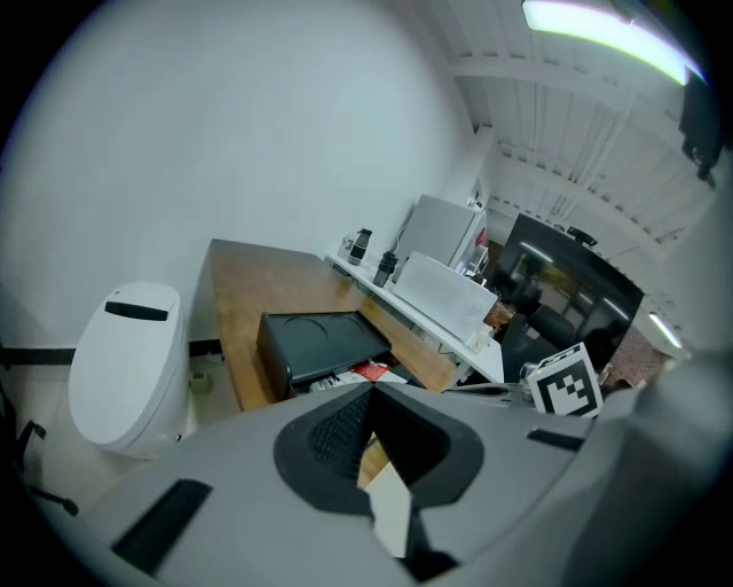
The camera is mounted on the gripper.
If I'm looking through this camera, how far away is pixel 228,319 (meters)?
0.319 metres
please estimate depth for pixel 495,213
(Unit: meters)
3.317 metres
What's the distance from my viewpoint to pixel 433,264 (meters)?
0.771 metres
How much distance separates the camera from pixel 494,307 (meters)?
0.886 metres
Measure the straight-line distance from pixel 433,264 to pixel 384,236. (Unit: meters)
0.762 metres
What's the distance from my viewpoint to pixel 254,323 (meters)?
0.349 metres
